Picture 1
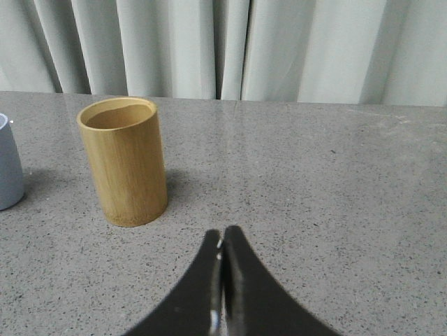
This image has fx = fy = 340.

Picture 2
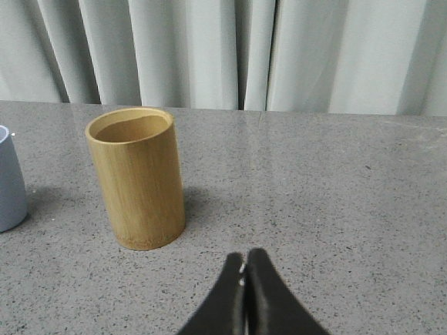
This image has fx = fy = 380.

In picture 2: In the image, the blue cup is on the left.
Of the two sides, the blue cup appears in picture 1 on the left.
